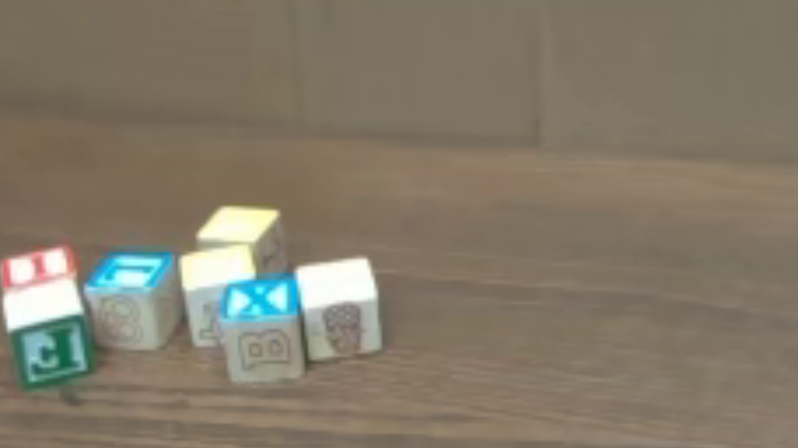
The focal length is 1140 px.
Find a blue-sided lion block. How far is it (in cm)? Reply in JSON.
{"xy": [138, 309], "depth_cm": 47.4}
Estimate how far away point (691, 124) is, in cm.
62.8
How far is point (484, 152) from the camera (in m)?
0.656
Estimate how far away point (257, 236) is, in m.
0.510
